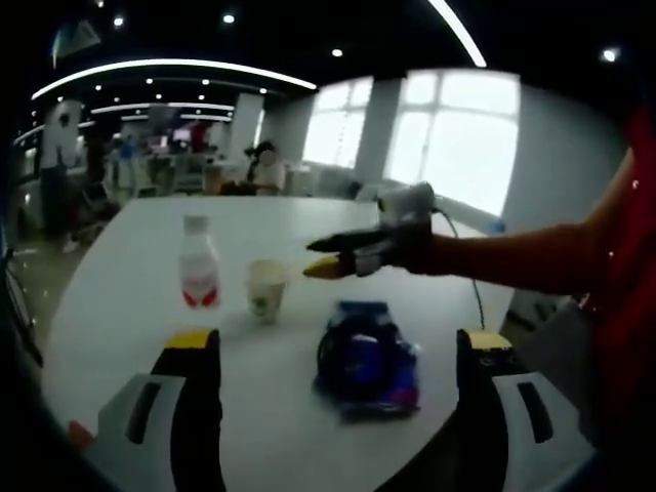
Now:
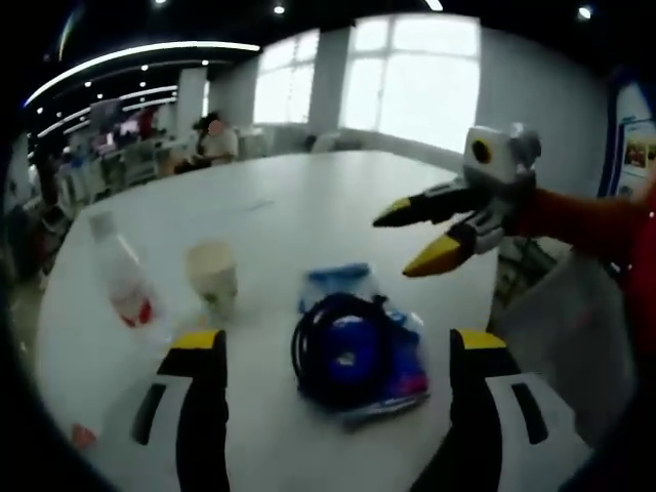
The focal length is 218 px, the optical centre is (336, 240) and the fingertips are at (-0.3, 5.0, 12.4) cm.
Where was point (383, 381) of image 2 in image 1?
[383, 388]
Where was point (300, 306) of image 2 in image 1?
[328, 324]
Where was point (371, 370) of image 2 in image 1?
[375, 378]
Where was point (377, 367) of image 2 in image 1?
[380, 377]
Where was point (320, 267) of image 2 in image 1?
[350, 298]
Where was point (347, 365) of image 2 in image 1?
[357, 371]
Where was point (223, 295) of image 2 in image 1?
[271, 304]
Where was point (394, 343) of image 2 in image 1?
[396, 363]
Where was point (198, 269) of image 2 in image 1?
[256, 278]
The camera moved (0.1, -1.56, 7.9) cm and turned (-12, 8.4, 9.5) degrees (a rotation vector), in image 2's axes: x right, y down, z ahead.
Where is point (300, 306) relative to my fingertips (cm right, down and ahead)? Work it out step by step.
Same point in image 1: (328, 324)
Lens distortion: too large to triangulate
Depth ≈ 26.5 cm
Right of the camera ≈ -4.5 cm
Down from the camera ≈ 8.4 cm
Offset = (right, down, depth) − fingertips = (-4.5, 8.4, 26.5) − (-0.3, 5.0, 12.4) = (-4.2, 3.4, 14.1) cm
Between the fingers? no
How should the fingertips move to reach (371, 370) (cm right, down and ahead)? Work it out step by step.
Same point in image 1: (375, 378)
Lens distortion: too large to triangulate
Depth ≈ 18.6 cm
Right of the camera ≈ 3.4 cm
Down from the camera ≈ 12.8 cm
Offset = (right, down, depth) − fingertips = (3.4, 12.8, 18.6) − (-0.3, 5.0, 12.4) = (3.7, 7.8, 6.2) cm
Between the fingers? no
